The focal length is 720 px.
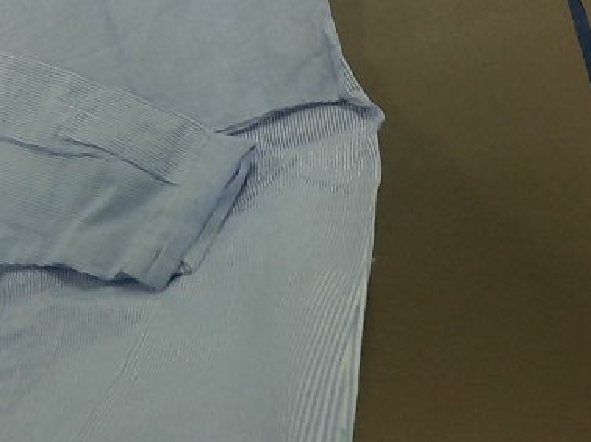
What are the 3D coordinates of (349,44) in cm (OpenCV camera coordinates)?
(3.9, -12.6, 50.9)

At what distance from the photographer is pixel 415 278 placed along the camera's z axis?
473mm

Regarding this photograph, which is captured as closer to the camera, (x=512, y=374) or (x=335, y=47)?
(x=512, y=374)

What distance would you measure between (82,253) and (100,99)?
4.53 inches

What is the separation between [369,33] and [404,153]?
93mm

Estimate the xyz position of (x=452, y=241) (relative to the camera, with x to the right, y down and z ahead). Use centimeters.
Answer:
(10.1, 1.3, 47.4)

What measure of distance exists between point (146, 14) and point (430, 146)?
0.747ft

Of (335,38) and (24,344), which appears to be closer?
(24,344)

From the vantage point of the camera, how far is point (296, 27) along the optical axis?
50.7cm

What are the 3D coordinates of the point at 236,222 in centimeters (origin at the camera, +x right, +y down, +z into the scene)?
(-3.9, 0.1, 48.0)

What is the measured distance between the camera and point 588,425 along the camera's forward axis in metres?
0.446

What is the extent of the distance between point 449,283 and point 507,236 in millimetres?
48

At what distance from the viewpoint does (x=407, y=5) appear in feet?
1.674

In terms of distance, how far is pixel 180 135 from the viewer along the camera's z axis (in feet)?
1.624

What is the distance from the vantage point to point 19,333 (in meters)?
0.462

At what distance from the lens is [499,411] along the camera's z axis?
1.485 feet

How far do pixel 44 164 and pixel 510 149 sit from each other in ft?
1.030

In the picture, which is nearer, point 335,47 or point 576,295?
point 576,295

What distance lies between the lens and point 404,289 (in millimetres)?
472

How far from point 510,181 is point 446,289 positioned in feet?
0.271

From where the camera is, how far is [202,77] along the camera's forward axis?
0.509 meters
